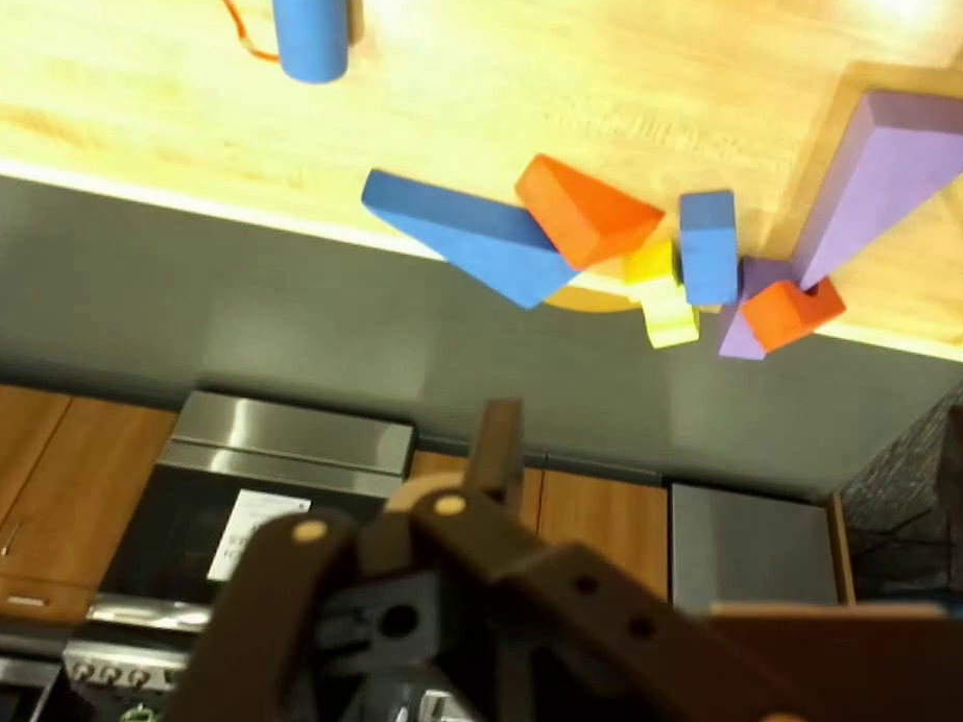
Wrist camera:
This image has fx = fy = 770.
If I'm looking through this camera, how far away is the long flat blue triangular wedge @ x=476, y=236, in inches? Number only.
20.2
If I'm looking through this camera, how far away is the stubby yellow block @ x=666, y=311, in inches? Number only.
22.1
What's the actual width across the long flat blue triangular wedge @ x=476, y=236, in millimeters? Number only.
51
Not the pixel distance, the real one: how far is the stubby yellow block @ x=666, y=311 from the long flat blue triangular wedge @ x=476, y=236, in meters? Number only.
0.149
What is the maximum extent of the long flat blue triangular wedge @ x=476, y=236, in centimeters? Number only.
14.6
